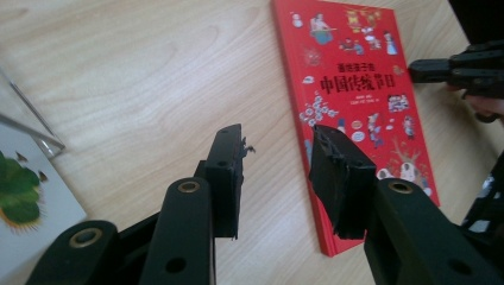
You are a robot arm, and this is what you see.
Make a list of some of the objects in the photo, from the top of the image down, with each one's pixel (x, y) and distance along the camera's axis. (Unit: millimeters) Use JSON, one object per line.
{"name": "red book", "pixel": [346, 67], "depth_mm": 269}
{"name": "clear acrylic stand", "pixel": [17, 112], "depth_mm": 157}

